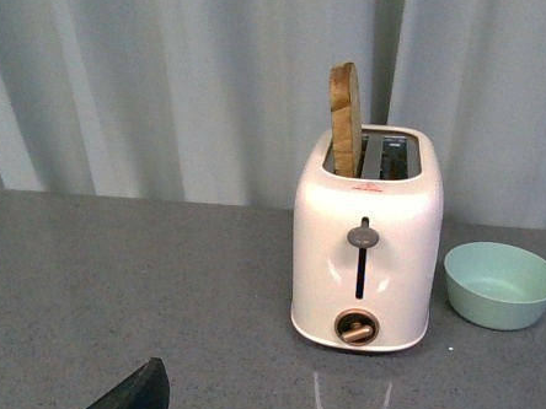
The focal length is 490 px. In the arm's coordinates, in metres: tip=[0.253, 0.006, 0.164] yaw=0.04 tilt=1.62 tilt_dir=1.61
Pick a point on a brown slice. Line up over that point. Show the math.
Brown slice: pixel (347, 114)
Where the gripper would land: below the image
Offset right in the image: about 0.019 m
Offset up in the image: about 0.355 m
Image right, in the arm's axes = (cos(yaw), sin(yaw)) = (cos(0.04), sin(0.04)) = (0.999, 0.040)
Image up, in the arm's axes = (-sin(yaw), cos(yaw)) = (-0.040, 0.999)
Move = offset right * image right + offset up * image up = 0.019 * (0.999, 0.040) + 0.355 * (-0.040, 0.999) = (0.005, 0.355) m
Target = tip + move = (0.253, 0.006) + (0.005, 0.355) = (0.258, 0.361) m
Length of the move = sqrt(0.005^2 + 0.355^2) = 0.355 m
Already lined up (within 0.02 m)? 0.355 >= 0.02, so no
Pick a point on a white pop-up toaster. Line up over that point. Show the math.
White pop-up toaster: pixel (365, 257)
Where the gripper would land: below the image
Offset right in the image: about 0.035 m
Offset up in the image: about 0.273 m
Image right, in the arm's axes = (cos(yaw), sin(yaw)) = (cos(0.04), sin(0.04)) = (0.999, 0.040)
Image up, in the arm's axes = (-sin(yaw), cos(yaw)) = (-0.040, 0.999)
Move = offset right * image right + offset up * image up = 0.035 * (0.999, 0.040) + 0.273 * (-0.040, 0.999) = (0.024, 0.274) m
Target = tip + move = (0.253, 0.006) + (0.024, 0.274) = (0.277, 0.280) m
Length of the move = sqrt(0.024^2 + 0.274^2) = 0.275 m
Already lined up (within 0.02 m)? 0.275 >= 0.02, so no
